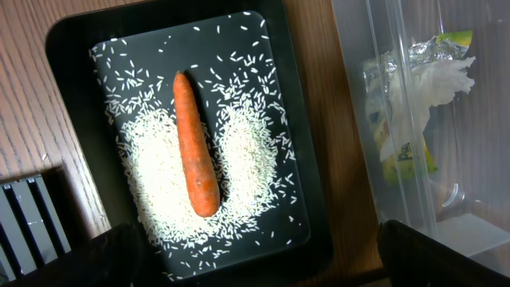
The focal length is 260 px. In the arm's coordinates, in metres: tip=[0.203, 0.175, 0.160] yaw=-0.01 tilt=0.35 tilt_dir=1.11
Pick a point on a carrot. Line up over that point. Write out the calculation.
Carrot: at (194, 143)
Where the gripper would land: (228, 153)
Error right in the image ≈ -0.033 m
Error up in the image ≈ 0.014 m
Image right, in the arm's axes = (cos(yaw), sin(yaw)) = (cos(-0.01), sin(-0.01)) = (1.000, -0.010)
Image up, in the arm's axes = (-sin(yaw), cos(yaw)) = (0.010, 1.000)
Move = error right × image right + error up × image up = -0.033 × (1.000, -0.010) + 0.014 × (0.010, 1.000) = (-0.033, 0.014) m
Target = tip + move = (0.203, 0.175) + (-0.033, 0.014) = (0.170, 0.189) m
Distance to move = √((-0.033)² + 0.014²) = 0.036 m
Lined up to begin with (within 0.02 m)? 0.036 ≥ 0.02, so no
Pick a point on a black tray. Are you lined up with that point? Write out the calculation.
Black tray: at (72, 48)
Where the gripper would land: (228, 153)
Error right in the image ≈ -0.132 m
Error up in the image ≈ 0.096 m
Image right, in the arm's axes = (cos(yaw), sin(yaw)) = (cos(-0.01), sin(-0.01)) = (1.000, -0.010)
Image up, in the arm's axes = (-sin(yaw), cos(yaw)) = (0.010, 1.000)
Move = error right × image right + error up × image up = -0.132 × (1.000, -0.010) + 0.096 × (0.010, 1.000) = (-0.131, 0.097) m
Target = tip + move = (0.203, 0.175) + (-0.131, 0.097) = (0.072, 0.272) m
Distance to move = √((-0.131)² + 0.097²) = 0.163 m
Lined up (within 0.02 m)? 0.163 ≥ 0.02, so no
